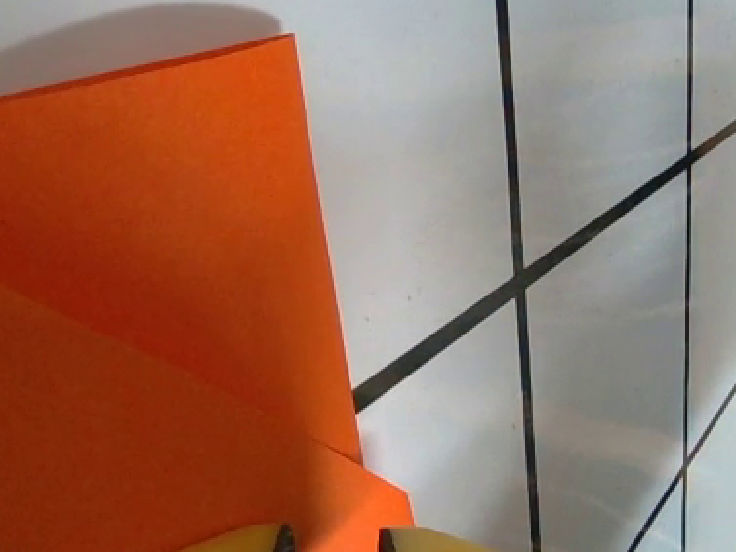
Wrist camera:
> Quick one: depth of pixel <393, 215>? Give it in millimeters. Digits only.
114
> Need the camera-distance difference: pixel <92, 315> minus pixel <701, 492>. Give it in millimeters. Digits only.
-199
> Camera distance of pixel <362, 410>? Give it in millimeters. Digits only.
113
